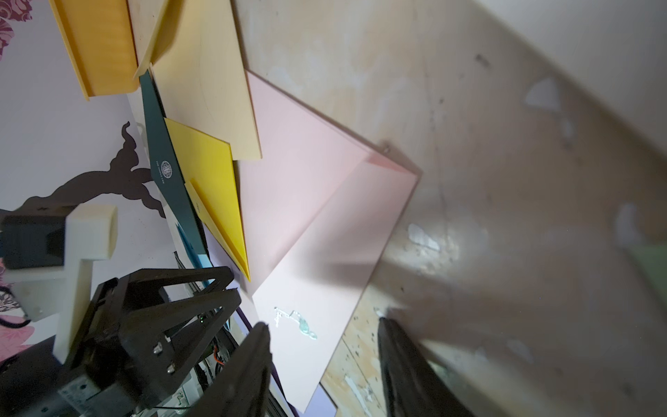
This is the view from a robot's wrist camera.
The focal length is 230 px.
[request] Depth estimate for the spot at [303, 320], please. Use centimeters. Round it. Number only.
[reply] 16
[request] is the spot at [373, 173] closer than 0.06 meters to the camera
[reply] No
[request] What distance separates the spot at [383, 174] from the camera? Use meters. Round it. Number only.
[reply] 0.08
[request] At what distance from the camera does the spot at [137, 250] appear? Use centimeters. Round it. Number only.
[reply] 60
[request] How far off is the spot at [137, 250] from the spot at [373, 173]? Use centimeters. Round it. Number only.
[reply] 74
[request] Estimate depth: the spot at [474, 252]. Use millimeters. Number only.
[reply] 64
